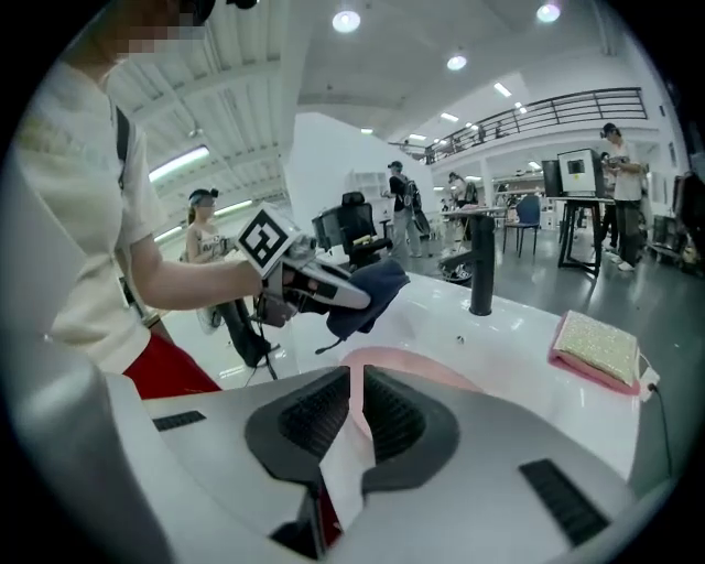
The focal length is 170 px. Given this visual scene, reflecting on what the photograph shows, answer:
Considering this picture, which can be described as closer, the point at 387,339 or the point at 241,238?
the point at 241,238

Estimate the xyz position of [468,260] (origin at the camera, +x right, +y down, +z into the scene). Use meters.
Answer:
(0.202, -0.044, 0.267)

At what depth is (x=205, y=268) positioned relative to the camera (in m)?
0.185

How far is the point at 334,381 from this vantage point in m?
0.084

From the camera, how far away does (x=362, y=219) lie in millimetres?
2367

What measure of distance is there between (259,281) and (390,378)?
207 mm

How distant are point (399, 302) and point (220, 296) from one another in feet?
1.324

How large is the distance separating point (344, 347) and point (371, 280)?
7.29 inches

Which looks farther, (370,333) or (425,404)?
(370,333)

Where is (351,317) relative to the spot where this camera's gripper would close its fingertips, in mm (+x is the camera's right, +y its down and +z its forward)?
(0, -8, 120)

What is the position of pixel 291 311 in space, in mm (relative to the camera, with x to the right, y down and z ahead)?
(-91, 36, 223)

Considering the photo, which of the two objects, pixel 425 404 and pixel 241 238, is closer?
pixel 425 404

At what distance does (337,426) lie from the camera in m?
0.087

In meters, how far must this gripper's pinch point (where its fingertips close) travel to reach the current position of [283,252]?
0.138

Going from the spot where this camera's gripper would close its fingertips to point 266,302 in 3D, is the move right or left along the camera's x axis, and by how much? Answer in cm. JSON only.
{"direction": "left", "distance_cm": 11.8}

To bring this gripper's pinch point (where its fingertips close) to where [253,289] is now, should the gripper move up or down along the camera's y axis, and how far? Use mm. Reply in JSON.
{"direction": "up", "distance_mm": 47}

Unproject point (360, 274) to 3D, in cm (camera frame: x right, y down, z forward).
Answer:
(0.6, -1.4, 23.4)

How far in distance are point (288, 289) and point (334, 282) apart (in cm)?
6.1

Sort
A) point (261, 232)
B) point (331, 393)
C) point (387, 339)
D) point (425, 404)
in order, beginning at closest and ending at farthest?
point (425, 404)
point (331, 393)
point (261, 232)
point (387, 339)

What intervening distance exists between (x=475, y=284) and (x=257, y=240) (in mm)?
367

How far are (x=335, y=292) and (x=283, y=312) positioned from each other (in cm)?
8.1

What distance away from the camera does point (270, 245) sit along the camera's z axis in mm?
176

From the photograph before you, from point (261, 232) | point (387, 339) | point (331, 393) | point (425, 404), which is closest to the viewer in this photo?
point (425, 404)

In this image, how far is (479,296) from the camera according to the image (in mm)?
283

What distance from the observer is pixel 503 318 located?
0.262 metres

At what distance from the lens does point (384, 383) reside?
0.258 ft

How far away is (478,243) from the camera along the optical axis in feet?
0.827
